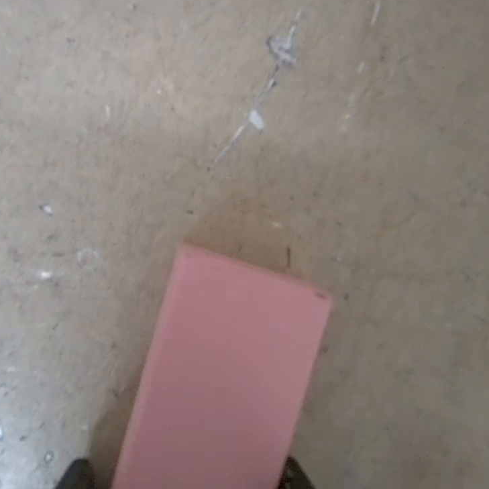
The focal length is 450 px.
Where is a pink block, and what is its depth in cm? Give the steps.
Location: (243, 319)
Endpoints: (133, 408), (288, 452)
Size in pixels = √((288 - 133)² + (452 - 408)²) = 161 px
Real size ≈ 2.9 cm
Distance = focal length · real size / size in pixels = 450 · 2.9 / 161 = 8.1 cm
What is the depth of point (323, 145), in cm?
9.6
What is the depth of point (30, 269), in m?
0.095
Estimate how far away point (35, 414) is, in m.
0.097
